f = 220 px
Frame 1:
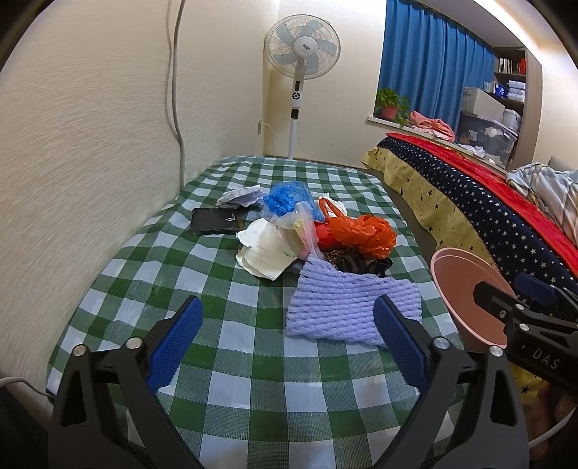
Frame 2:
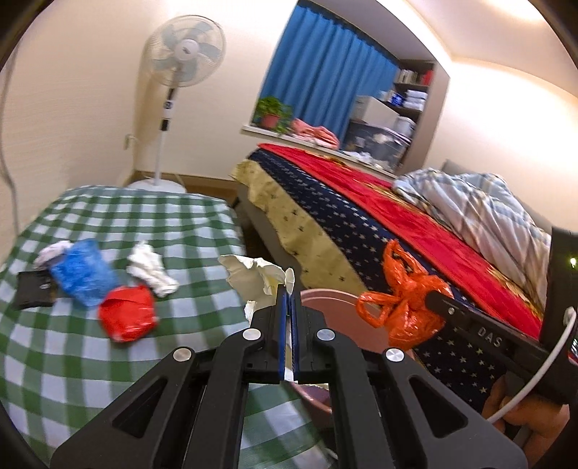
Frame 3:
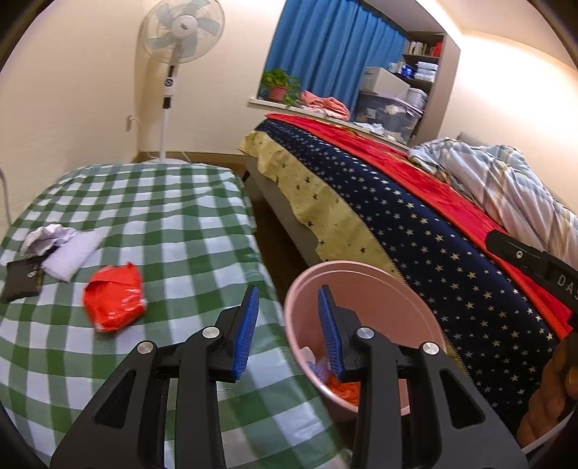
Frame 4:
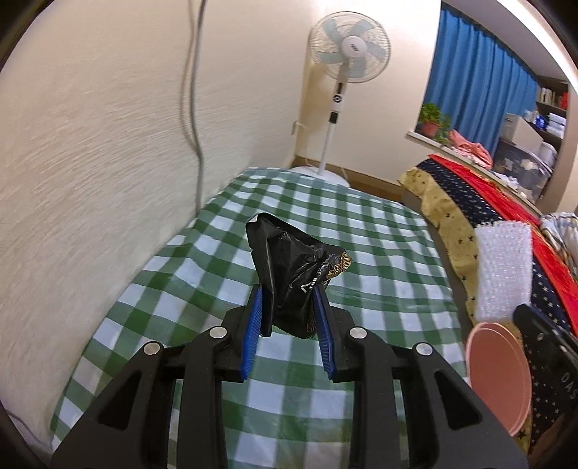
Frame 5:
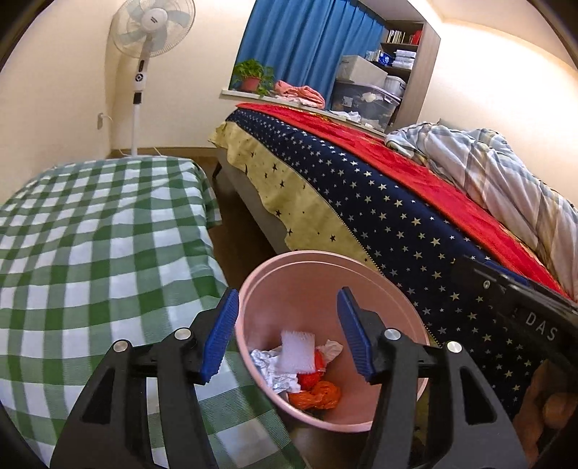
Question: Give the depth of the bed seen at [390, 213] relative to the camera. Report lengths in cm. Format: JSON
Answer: {"value_cm": 30.7}

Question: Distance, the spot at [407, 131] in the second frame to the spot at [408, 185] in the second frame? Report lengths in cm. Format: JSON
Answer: {"value_cm": 170.8}

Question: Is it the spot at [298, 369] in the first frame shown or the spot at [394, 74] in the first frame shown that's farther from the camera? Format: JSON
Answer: {"value": "spot at [394, 74] in the first frame shown"}

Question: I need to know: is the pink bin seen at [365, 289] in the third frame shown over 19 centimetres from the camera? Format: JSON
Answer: {"value": true}

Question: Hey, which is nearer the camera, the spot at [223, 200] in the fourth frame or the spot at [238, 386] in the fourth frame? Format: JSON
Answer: {"value": "spot at [238, 386] in the fourth frame"}

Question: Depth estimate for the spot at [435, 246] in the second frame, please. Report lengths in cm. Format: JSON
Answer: {"value_cm": 38.7}

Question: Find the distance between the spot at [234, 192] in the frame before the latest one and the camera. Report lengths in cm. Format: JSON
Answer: {"value_cm": 43.5}

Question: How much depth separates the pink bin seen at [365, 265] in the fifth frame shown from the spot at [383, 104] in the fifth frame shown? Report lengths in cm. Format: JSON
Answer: {"value_cm": 152.3}

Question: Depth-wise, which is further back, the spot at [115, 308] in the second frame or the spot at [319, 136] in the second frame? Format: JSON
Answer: {"value": "spot at [319, 136] in the second frame"}

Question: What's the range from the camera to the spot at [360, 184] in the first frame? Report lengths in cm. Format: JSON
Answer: {"value_cm": 56.2}

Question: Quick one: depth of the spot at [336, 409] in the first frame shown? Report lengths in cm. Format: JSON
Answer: {"value_cm": 13.9}

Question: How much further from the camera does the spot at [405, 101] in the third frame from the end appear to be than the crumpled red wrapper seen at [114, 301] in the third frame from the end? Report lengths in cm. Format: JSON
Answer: {"value_cm": 181.2}

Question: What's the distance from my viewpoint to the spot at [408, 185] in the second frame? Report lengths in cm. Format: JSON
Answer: {"value_cm": 99.0}

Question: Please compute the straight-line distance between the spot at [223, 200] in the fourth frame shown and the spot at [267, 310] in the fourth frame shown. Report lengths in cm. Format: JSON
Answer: {"value_cm": 31.5}

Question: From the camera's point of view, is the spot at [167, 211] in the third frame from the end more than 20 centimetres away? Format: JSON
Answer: {"value": true}

